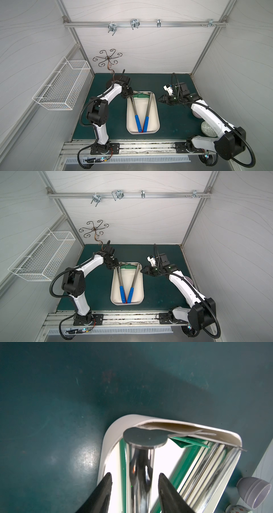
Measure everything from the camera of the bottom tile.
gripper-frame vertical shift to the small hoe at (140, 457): up 2.9 centimeters
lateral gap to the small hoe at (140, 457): right 0.4 centimeters
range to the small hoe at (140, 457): 8.1 centimeters
